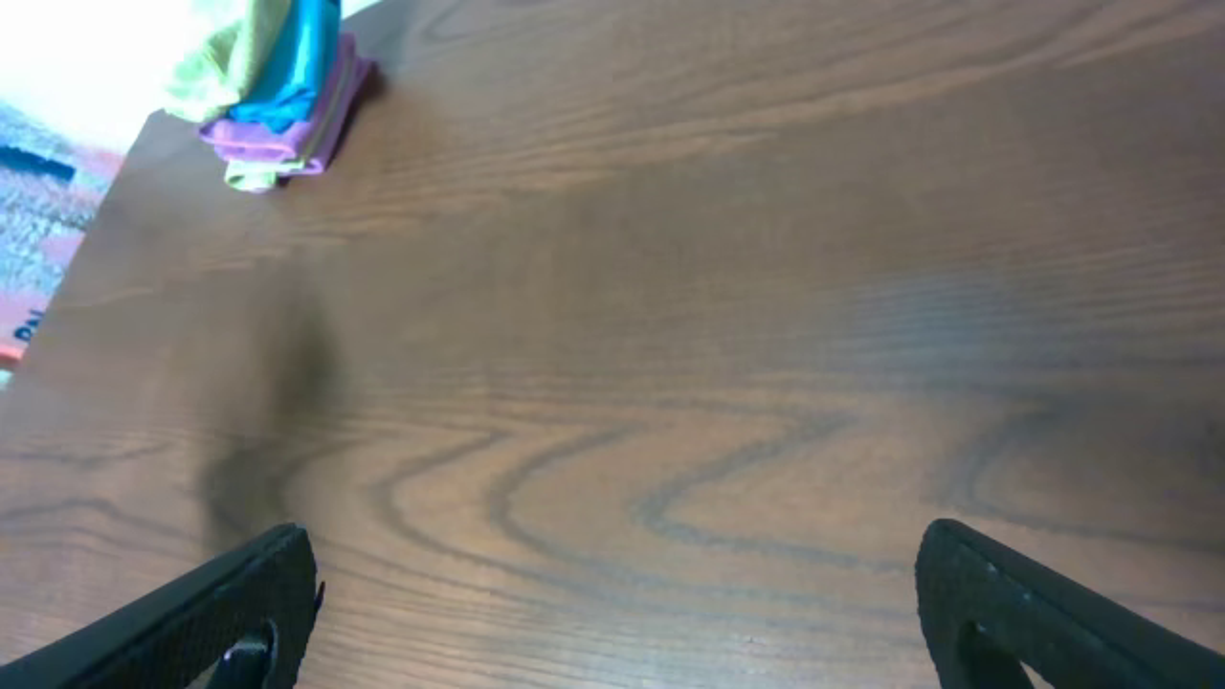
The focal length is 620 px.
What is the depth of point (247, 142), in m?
0.573
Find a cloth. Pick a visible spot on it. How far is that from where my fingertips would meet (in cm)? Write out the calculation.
Where the fingertips would meet: at (605, 569), depth ≈ 9.5 cm
Cloth: at (278, 104), depth ≈ 56.8 cm
Forward = object depth - fingertip depth = 56.8 - 9.5 = 47.3 cm
Right of the fingertips ≈ -30.2 cm
Down from the fingertips ≈ -25.4 cm
Distance = √(forward² + right² + down²) = √(47.3² + (-30.2)² + (-25.4)²) = 61.6 cm
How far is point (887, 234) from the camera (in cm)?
31.5
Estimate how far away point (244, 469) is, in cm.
48.0
